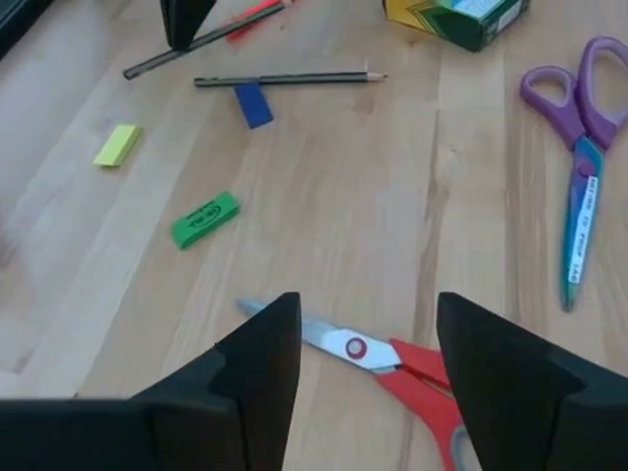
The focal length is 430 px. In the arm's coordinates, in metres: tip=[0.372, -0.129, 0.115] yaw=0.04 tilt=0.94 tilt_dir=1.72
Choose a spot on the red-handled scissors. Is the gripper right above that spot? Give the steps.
Red-handled scissors: pixel (406, 365)
Spot straight below the gripper: (389, 411)
Gap right in the picture ≈ 0.010 m
Gap up in the picture ≈ 0.020 m
Picture right, in the arm's axes = (cos(yaw), sin(yaw)) = (cos(0.04), sin(0.04)) = (0.999, 0.040)
Picture up, in the arm's axes = (-sin(yaw), cos(yaw)) = (-0.040, 0.999)
Move = gap right · picture right + gap up · picture up = 0.010 · (0.999, 0.040) + 0.020 · (-0.040, 0.999) = (0.009, 0.020) m
Goal = tip + move = (0.372, -0.129) + (0.009, 0.020) = (0.381, -0.109) m
Length of the move = √(0.009² + 0.020²) = 0.022 m
Lined up (within 0.02 m)? 0.022 ≥ 0.02, so no
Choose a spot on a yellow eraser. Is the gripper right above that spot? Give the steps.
Yellow eraser: pixel (118, 144)
Spot straight below the gripper: (389, 411)
Gap right in the picture ≈ -0.208 m
Gap up in the picture ≈ 0.213 m
Picture right, in the arm's axes = (cos(yaw), sin(yaw)) = (cos(0.04), sin(0.04)) = (0.999, 0.040)
Picture up, in the arm's axes = (-sin(yaw), cos(yaw)) = (-0.040, 0.999)
Move = gap right · picture right + gap up · picture up = -0.208 · (0.999, 0.040) + 0.213 · (-0.040, 0.999) = (-0.216, 0.204) m
Goal = tip + move = (0.372, -0.129) + (-0.216, 0.204) = (0.156, 0.075) m
Length of the move = √((-0.216)² + 0.204²) = 0.297 m
Lined up (within 0.02 m)? 0.297 ≥ 0.02, so no
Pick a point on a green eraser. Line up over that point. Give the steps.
Green eraser: pixel (191, 228)
Spot straight below the gripper: (389, 411)
Gap right in the picture ≈ -0.125 m
Gap up in the picture ≈ 0.120 m
Picture right, in the arm's axes = (cos(yaw), sin(yaw)) = (cos(0.04), sin(0.04)) = (0.999, 0.040)
Picture up, in the arm's axes = (-sin(yaw), cos(yaw)) = (-0.040, 0.999)
Move = gap right · picture right + gap up · picture up = -0.125 · (0.999, 0.040) + 0.120 · (-0.040, 0.999) = (-0.130, 0.115) m
Goal = tip + move = (0.372, -0.129) + (-0.130, 0.115) = (0.242, -0.014) m
Length of the move = √((-0.130)² + 0.115²) = 0.174 m
Lined up before the move (within 0.02 m)? 0.174 ≥ 0.02, so no
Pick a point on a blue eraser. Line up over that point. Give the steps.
Blue eraser: pixel (249, 93)
Spot straight below the gripper: (389, 411)
Gap right in the picture ≈ -0.097 m
Gap up in the picture ≈ 0.250 m
Picture right, in the arm's axes = (cos(yaw), sin(yaw)) = (cos(0.04), sin(0.04)) = (0.999, 0.040)
Picture up, in the arm's axes = (-sin(yaw), cos(yaw)) = (-0.040, 0.999)
Move = gap right · picture right + gap up · picture up = -0.097 · (0.999, 0.040) + 0.250 · (-0.040, 0.999) = (-0.107, 0.246) m
Goal = tip + move = (0.372, -0.129) + (-0.107, 0.246) = (0.265, 0.117) m
Length of the move = √((-0.107)² + 0.246²) = 0.268 m
Lined up before the move (within 0.02 m)? 0.268 ≥ 0.02, so no
